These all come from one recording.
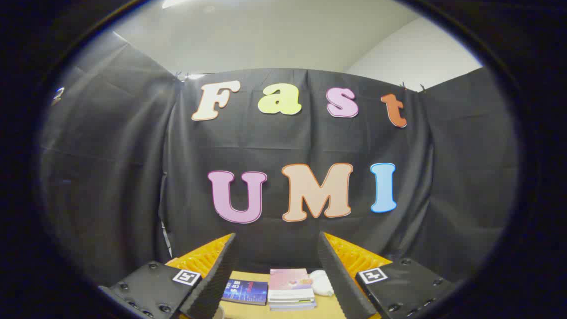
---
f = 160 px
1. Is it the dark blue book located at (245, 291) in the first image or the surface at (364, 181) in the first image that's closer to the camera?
the dark blue book located at (245, 291) in the first image
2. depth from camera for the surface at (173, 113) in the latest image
93.3 cm
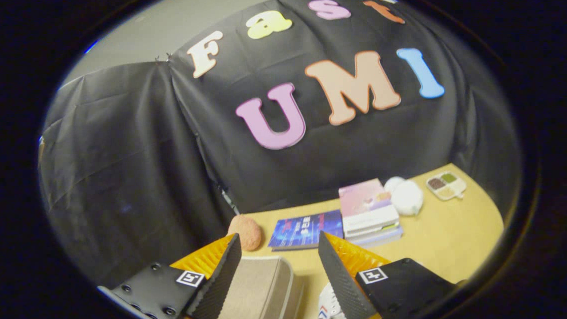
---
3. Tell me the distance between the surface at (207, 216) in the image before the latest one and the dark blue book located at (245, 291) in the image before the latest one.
52.0 cm
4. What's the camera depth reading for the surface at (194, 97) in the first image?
97.7 cm
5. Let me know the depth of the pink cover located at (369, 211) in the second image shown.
41.2 cm
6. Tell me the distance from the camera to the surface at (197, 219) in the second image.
72.8 cm
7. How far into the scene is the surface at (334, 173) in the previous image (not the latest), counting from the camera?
80.2 cm
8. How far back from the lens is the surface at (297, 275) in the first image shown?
52.2 cm
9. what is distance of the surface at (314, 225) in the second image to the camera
53.8 cm
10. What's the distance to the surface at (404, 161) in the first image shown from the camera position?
80.9 cm
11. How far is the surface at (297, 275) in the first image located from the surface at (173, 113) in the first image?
132.3 cm
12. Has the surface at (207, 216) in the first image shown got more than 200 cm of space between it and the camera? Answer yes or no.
no
